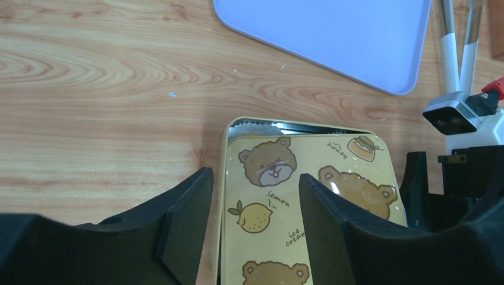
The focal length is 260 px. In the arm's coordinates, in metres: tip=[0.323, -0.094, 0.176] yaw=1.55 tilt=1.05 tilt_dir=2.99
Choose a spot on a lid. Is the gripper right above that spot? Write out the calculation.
Lid: pixel (279, 217)
Going straight down, the gripper lands at: (229, 181)
Gap right in the picture ~ 0.048 m
Gap up in the picture ~ -0.034 m
Picture right, in the arm's axes = (cos(yaw), sin(yaw)) = (cos(1.55), sin(1.55)) = (0.021, 1.000)
Picture up, in the arm's axes = (-sin(yaw), cos(yaw)) = (-1.000, 0.021)
Move = gap right * picture right + gap up * picture up = 0.048 * (0.021, 1.000) + (-0.034) * (-1.000, 0.021) = (0.035, 0.047) m
Target = tip + move = (0.323, -0.094) + (0.035, 0.047) = (0.358, -0.047) m
Distance to move = sqrt(0.035**2 + 0.047**2) = 0.059 m
Lined up (within 0.02 m)? 0.059 >= 0.02, so no
